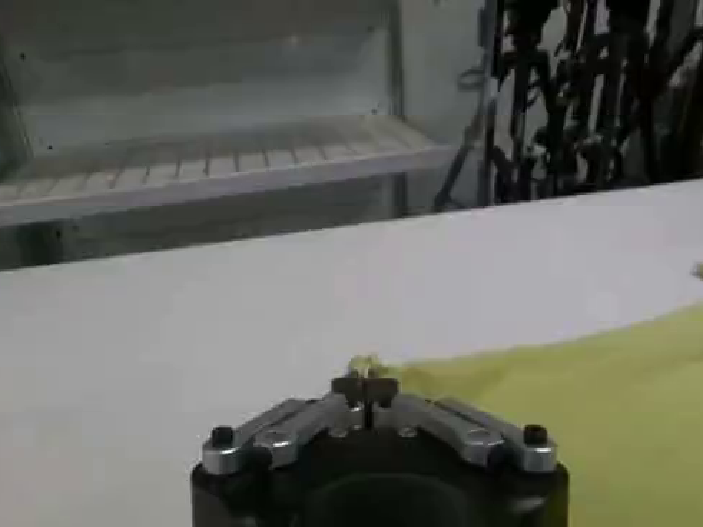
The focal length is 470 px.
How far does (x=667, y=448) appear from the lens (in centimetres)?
23.1

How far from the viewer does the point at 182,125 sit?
45.22 inches

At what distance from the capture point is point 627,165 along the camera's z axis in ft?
4.63

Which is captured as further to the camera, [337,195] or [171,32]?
[337,195]

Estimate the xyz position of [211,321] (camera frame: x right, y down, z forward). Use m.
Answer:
(-0.101, 0.042, 0.336)

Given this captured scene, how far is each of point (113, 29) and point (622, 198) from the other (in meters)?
1.07

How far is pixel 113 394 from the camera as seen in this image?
0.900 feet

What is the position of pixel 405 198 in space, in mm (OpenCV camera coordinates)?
(148, -179, 1316)

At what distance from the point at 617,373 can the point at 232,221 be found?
3.584 ft

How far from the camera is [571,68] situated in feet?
3.19

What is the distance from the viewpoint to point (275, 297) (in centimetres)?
36.2

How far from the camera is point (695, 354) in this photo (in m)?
0.29

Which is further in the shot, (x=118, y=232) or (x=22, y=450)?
(x=118, y=232)

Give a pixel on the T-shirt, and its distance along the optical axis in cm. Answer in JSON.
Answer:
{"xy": [634, 414], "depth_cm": 25.0}

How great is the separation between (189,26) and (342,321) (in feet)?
3.31

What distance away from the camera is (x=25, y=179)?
92.5cm

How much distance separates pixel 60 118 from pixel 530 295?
1.13m

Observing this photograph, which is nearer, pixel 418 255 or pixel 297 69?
pixel 418 255
